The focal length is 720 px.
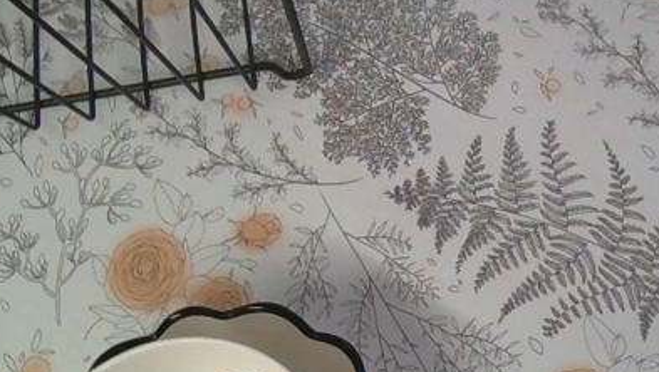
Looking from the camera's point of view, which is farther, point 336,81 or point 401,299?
point 336,81

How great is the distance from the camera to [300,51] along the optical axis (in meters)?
0.356

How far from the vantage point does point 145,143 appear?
0.389 meters

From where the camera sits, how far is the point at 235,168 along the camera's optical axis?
14.78 inches

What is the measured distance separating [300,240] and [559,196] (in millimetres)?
127

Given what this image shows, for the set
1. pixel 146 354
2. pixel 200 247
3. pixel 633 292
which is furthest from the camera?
pixel 200 247

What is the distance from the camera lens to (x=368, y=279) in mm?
348

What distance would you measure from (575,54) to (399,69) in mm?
92

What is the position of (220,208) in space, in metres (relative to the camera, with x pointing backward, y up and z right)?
(-0.371, -0.011, -0.051)

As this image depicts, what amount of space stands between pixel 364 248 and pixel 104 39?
18.2 cm

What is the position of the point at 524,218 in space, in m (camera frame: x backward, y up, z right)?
(-0.339, -0.016, 0.094)

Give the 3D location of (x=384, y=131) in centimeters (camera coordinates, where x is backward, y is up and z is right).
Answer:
(-36.5, 2.8, 2.9)

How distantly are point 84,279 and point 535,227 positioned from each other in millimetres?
218

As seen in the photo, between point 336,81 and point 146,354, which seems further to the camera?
point 336,81

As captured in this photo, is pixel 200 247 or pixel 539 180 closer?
pixel 539 180

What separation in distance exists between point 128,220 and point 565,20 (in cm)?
24.3

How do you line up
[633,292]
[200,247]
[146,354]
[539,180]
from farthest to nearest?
[200,247], [539,180], [633,292], [146,354]

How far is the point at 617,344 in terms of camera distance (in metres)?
0.316

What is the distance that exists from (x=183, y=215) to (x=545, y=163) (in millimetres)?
180

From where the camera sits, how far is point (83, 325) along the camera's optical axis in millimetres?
370

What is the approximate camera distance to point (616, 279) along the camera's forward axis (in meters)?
0.323

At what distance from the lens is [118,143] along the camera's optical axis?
0.391 meters

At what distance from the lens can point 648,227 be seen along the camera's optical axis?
326 mm
